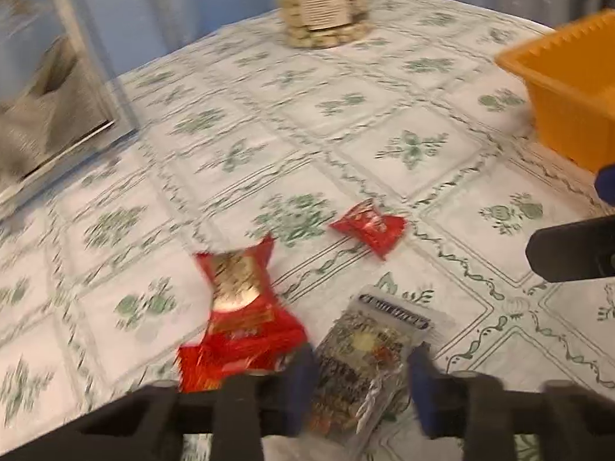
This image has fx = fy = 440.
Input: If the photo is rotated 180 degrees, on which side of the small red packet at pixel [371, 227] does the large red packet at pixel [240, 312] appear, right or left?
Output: right
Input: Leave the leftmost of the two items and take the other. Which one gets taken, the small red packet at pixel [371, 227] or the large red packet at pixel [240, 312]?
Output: the small red packet
